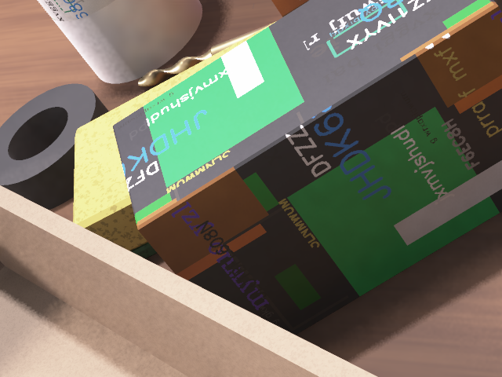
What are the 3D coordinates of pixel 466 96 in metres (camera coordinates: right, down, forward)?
(0.066, -0.028, 0.424)

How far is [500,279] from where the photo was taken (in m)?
0.433

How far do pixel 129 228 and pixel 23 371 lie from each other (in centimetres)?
6.7

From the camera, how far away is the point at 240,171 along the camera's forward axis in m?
0.422

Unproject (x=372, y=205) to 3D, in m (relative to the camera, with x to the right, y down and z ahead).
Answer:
(0.038, 0.005, 0.439)

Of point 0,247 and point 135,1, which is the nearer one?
point 0,247

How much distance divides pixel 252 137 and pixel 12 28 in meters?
0.350

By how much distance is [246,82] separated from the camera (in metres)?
0.450

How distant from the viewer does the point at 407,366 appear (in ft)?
1.404

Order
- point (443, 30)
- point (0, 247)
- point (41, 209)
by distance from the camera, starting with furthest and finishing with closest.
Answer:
point (0, 247) → point (41, 209) → point (443, 30)

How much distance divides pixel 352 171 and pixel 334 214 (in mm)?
16

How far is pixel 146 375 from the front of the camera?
19.09 inches

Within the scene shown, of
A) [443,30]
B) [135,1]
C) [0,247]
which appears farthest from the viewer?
[135,1]

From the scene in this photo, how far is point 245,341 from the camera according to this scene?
14.26 inches

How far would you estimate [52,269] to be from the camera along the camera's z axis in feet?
1.629

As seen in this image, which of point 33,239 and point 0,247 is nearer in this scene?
point 33,239

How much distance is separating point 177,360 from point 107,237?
8.3cm

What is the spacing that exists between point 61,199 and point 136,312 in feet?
0.529

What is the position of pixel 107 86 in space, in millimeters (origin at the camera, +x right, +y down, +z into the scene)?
(-67, -48, 648)

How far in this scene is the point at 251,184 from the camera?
425 millimetres

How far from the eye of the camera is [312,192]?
0.432 metres

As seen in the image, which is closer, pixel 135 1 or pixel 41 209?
pixel 41 209

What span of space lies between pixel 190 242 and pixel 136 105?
142 mm
